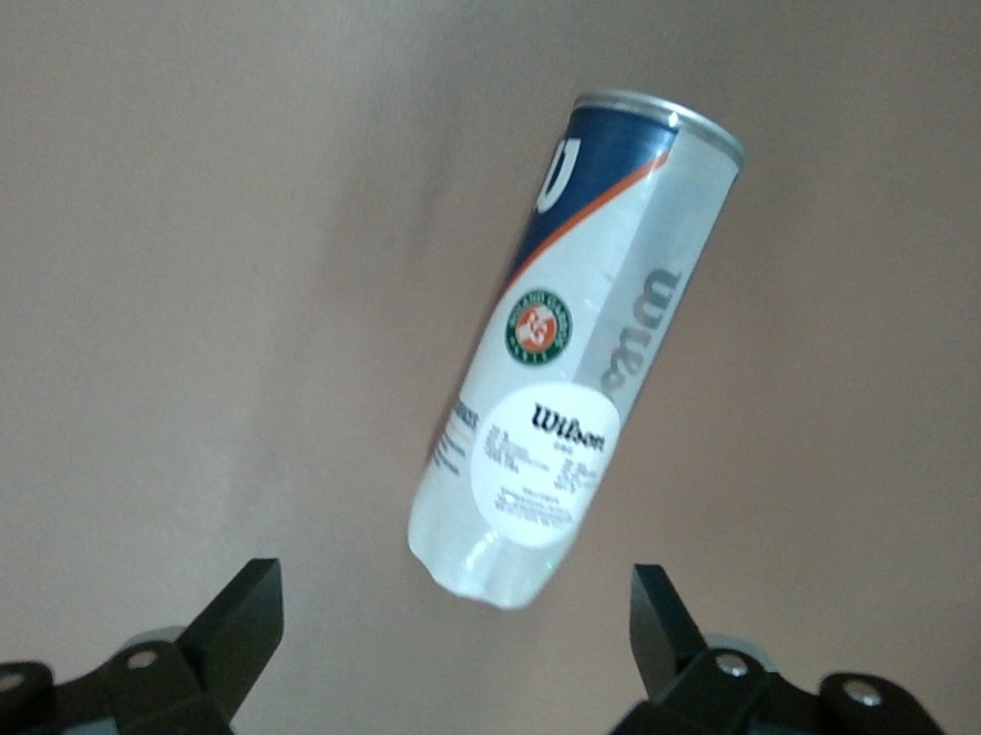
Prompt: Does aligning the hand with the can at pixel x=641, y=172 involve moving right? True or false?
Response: true

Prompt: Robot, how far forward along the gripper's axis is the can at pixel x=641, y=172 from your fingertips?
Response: 6.4 cm

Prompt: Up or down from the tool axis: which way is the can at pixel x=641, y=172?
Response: up

